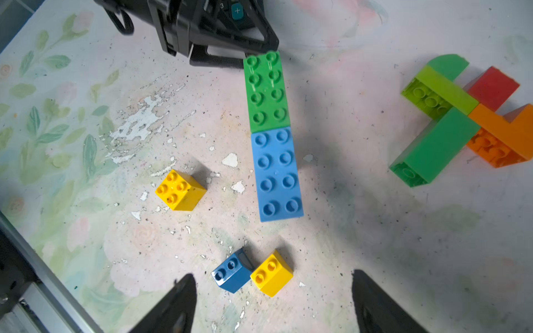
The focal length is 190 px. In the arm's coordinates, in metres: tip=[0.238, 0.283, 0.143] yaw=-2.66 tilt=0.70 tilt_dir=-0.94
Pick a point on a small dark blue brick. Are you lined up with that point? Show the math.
Small dark blue brick: at (230, 274)
Where the gripper would land if lowered vertically: (284, 245)
Error right in the picture ≈ -0.055 m
Error up in the picture ≈ -0.024 m
Picture right, in the arm's axes = (cos(yaw), sin(yaw)) = (cos(-2.66), sin(-2.66)) = (-0.886, -0.463)
Picture up, in the arm's axes = (-sin(yaw), cos(yaw)) = (0.463, -0.886)
Move = error right · picture right + error up · picture up = -0.055 · (-0.886, -0.463) + (-0.024) · (0.463, -0.886) = (0.038, 0.047) m
New position = tip + move = (0.238, 0.283) + (0.038, 0.047) = (0.276, 0.330) m
Distance to move = √(0.038² + 0.047²) = 0.060 m
Lined up (within 0.02 m)? 0.060 ≥ 0.02, so no
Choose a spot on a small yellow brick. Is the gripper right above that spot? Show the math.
Small yellow brick: at (271, 274)
Where the gripper would land if lowered vertically: (284, 245)
Error right in the picture ≈ -0.013 m
Error up in the picture ≈ -0.023 m
Picture right, in the arm's axes = (cos(yaw), sin(yaw)) = (cos(-2.66), sin(-2.66)) = (-0.886, -0.463)
Picture up, in the arm's axes = (-sin(yaw), cos(yaw)) = (0.463, -0.886)
Move = error right · picture right + error up · picture up = -0.013 · (-0.886, -0.463) + (-0.023) · (0.463, -0.886) = (0.001, 0.026) m
New position = tip + move = (0.238, 0.283) + (0.001, 0.026) = (0.239, 0.309) m
Distance to move = √(0.001² + 0.026²) = 0.026 m
Lined up (within 0.02 m)? 0.026 ≥ 0.02, so no
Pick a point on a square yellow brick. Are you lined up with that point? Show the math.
Square yellow brick: at (180, 190)
Where the gripper would land if lowered vertically: (284, 245)
Error right in the picture ≈ -0.113 m
Error up in the picture ≈ 0.057 m
Picture right, in the arm's axes = (cos(yaw), sin(yaw)) = (cos(-2.66), sin(-2.66)) = (-0.886, -0.463)
Picture up, in the arm's axes = (-sin(yaw), cos(yaw)) = (0.463, -0.886)
Move = error right · picture right + error up · picture up = -0.113 · (-0.886, -0.463) + 0.057 · (0.463, -0.886) = (0.127, 0.002) m
New position = tip + move = (0.238, 0.283) + (0.127, 0.002) = (0.365, 0.285) m
Distance to move = √(0.127² + 0.002²) = 0.127 m
Lined up (within 0.02 m)? 0.127 ≥ 0.02, so no
